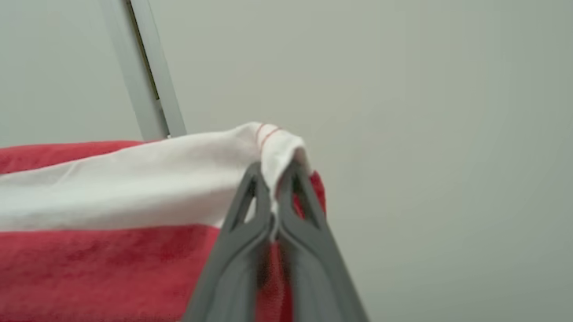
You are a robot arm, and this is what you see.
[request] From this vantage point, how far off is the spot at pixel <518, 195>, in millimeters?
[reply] 593 millimeters
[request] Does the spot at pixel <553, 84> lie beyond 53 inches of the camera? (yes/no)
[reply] No
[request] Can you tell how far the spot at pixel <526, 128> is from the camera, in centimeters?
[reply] 57.3 centimeters
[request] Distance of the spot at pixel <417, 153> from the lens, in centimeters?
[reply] 59.8 centimeters
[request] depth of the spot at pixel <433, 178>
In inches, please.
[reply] 23.7 inches
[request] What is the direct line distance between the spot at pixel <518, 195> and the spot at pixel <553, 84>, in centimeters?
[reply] 16.6 centimeters
